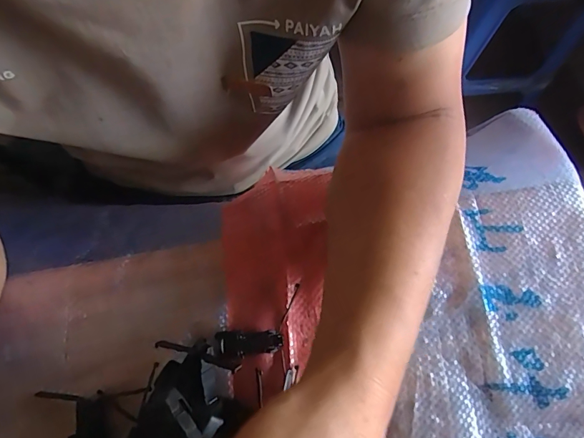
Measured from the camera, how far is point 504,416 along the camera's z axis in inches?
11.09

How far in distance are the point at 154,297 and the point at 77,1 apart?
0.200 m

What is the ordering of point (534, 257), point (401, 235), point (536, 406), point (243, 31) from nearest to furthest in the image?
point (401, 235), point (243, 31), point (536, 406), point (534, 257)

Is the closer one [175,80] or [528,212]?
[175,80]

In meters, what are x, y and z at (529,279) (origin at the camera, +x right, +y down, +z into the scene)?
(0.183, 0.046, 0.308)

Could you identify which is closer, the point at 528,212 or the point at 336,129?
the point at 528,212

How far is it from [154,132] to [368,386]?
24.4 centimetres

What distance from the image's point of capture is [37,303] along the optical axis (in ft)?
1.015

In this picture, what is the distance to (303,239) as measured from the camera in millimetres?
317

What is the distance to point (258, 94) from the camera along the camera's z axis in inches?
11.48

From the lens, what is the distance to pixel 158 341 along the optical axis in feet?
0.973

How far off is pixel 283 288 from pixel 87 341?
15.1 cm

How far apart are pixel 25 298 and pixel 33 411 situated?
83 millimetres

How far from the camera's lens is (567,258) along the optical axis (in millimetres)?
312

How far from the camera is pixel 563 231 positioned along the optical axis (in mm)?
318

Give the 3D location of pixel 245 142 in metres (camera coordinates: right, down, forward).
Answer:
(-0.041, -0.067, 0.354)

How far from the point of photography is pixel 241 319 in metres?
0.302

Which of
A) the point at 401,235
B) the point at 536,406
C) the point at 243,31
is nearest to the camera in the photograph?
the point at 401,235

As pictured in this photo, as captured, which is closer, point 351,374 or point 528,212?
point 351,374

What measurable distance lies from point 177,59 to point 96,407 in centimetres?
24.0

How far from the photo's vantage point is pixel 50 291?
310 millimetres

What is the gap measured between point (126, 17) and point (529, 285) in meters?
0.323

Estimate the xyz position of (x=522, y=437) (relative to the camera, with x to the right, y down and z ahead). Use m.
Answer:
(0.160, 0.152, 0.279)
